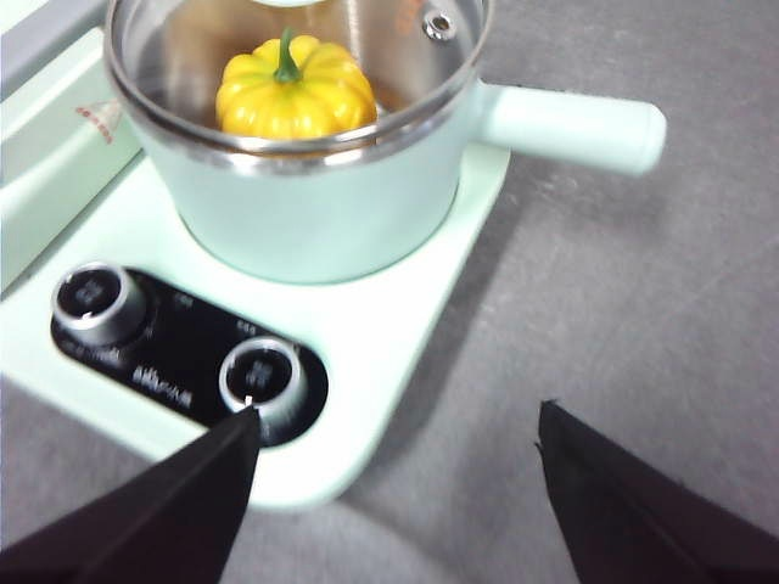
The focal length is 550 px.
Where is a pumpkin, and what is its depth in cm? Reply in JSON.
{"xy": [295, 89], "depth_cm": 26.2}
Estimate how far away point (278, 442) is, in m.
0.227
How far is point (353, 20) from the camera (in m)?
0.278
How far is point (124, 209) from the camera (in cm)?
28.6
